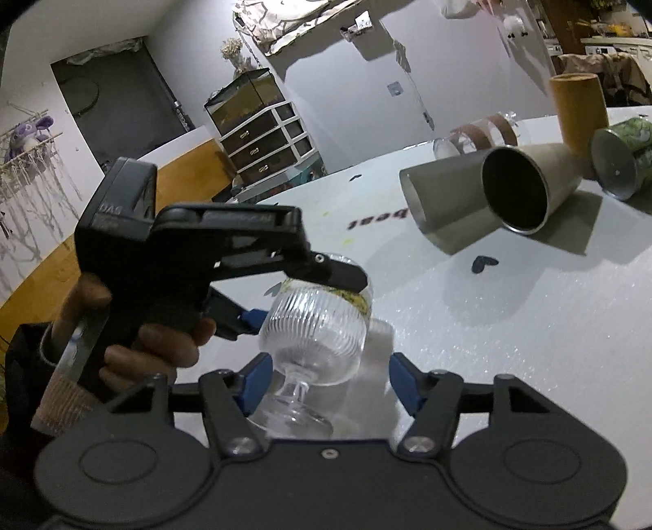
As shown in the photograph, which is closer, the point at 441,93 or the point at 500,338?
the point at 500,338

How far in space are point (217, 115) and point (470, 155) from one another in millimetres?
1318

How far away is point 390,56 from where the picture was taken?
0.94 m

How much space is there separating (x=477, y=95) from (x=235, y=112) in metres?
1.03

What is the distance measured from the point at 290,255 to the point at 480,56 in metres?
1.21

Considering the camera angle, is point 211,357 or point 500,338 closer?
point 500,338

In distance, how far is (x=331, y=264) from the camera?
0.17m

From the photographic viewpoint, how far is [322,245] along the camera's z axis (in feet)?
1.38

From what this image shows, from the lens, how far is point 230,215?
0.14 meters

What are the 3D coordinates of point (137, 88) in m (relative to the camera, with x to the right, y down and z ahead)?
(-1.077, -1.075, 1.153)

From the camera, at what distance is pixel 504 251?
236 millimetres

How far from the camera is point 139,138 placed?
3.872 feet

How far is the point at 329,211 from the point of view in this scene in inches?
20.53

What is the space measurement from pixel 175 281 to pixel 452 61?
124.2cm

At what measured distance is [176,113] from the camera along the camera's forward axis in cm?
136.6

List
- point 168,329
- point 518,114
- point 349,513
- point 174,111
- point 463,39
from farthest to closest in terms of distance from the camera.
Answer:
point 174,111 > point 518,114 > point 463,39 > point 168,329 > point 349,513

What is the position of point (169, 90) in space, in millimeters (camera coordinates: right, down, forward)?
(-960, -1139, 1328)
